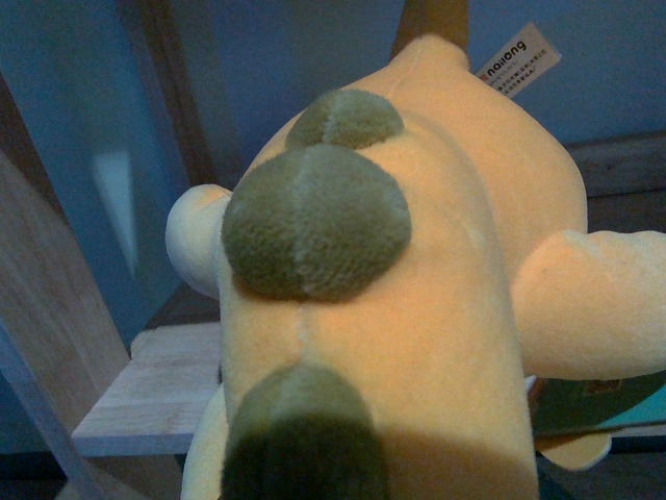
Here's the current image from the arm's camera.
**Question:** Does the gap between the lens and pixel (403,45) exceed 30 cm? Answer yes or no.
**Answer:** No.

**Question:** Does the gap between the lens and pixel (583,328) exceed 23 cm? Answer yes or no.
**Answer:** No.

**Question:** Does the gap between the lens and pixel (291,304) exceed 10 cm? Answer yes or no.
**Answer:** No.

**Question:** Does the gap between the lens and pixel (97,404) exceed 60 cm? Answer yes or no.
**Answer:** No.

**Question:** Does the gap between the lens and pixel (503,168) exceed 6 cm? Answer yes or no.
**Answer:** Yes.

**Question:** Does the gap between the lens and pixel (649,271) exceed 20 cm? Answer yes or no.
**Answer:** No.

